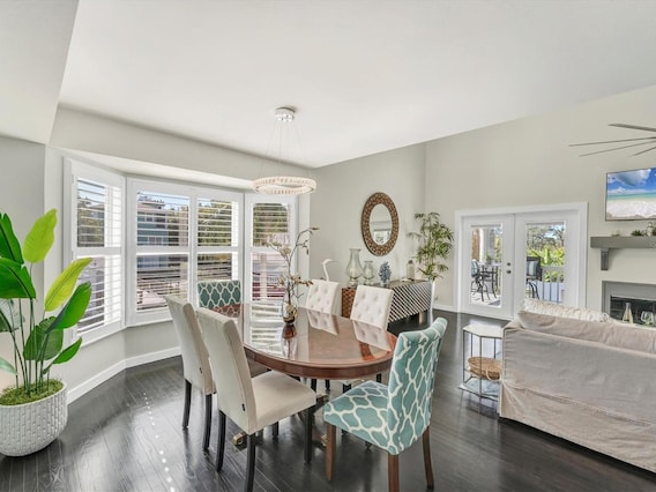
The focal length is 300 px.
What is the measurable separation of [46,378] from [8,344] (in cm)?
39

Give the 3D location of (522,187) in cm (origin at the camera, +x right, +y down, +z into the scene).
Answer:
(353, -106, 561)

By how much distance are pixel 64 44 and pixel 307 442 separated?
252 cm

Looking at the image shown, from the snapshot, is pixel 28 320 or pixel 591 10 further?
pixel 28 320

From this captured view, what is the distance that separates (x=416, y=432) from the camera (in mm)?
1704

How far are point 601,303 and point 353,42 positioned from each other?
556 cm

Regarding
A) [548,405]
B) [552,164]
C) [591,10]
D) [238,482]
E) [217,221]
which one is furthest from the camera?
[552,164]

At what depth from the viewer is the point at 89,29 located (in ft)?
5.14

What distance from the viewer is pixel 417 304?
5592mm

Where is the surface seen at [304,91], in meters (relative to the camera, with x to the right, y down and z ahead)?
(-0.18, -1.16, 2.29)

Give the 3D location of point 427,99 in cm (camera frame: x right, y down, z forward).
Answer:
(79, -116, 243)

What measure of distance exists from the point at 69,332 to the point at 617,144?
7.46m

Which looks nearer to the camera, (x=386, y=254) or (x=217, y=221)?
(x=217, y=221)

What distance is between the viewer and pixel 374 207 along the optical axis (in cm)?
571

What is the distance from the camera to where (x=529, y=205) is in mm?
5510

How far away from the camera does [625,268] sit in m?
4.66

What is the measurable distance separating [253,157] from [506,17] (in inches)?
120

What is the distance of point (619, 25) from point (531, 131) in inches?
177

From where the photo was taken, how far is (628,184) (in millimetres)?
4596

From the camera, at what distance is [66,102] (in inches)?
95.0

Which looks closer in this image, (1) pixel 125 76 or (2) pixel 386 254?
(1) pixel 125 76

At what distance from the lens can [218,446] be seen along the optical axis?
1.96 m

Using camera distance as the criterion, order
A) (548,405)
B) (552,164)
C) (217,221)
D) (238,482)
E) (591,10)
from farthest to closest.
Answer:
(552,164) → (217,221) → (548,405) → (238,482) → (591,10)
